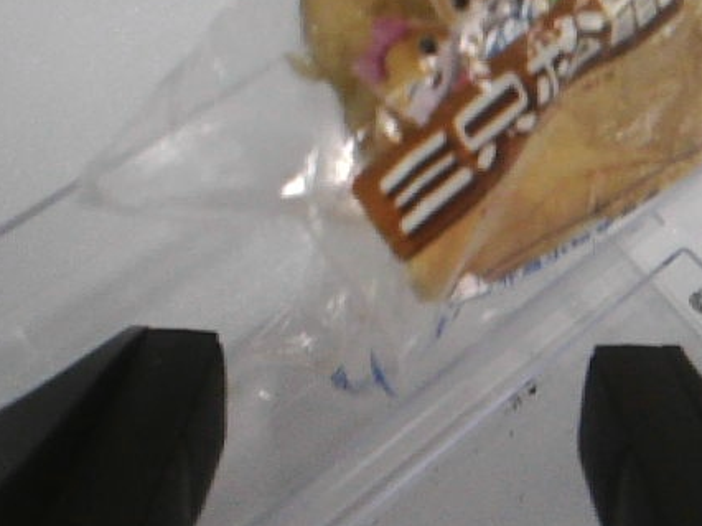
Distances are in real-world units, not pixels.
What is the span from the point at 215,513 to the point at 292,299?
74 millimetres

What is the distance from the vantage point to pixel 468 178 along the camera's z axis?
0.453 feet

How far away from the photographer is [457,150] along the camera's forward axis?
134 millimetres

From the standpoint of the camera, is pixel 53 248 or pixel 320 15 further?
pixel 53 248

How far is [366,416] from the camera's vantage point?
280 millimetres

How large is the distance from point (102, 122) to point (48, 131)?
21 millimetres

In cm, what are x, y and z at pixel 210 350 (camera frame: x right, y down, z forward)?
(-1.9, 1.1, 11.1)

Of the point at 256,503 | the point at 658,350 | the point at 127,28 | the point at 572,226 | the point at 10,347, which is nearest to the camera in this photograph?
the point at 658,350

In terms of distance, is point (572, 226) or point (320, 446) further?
point (320, 446)

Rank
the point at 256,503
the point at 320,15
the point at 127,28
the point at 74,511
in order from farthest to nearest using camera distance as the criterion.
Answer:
the point at 127,28
the point at 256,503
the point at 320,15
the point at 74,511

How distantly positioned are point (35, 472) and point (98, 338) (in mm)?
219

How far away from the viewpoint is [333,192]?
0.14m

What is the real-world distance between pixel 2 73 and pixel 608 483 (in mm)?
309

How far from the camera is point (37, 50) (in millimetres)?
338

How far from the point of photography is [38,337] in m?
0.29

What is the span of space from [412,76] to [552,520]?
0.19m

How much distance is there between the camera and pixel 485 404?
0.918 feet

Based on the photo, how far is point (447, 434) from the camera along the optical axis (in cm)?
27.7

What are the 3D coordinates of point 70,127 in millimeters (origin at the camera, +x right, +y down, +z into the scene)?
(-109, -53, 324)

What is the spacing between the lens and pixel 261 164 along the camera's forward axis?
312mm

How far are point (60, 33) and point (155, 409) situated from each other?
284mm

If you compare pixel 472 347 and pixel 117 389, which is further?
pixel 472 347

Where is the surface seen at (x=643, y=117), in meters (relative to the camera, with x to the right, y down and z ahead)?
(0.059, -0.029, 0.159)
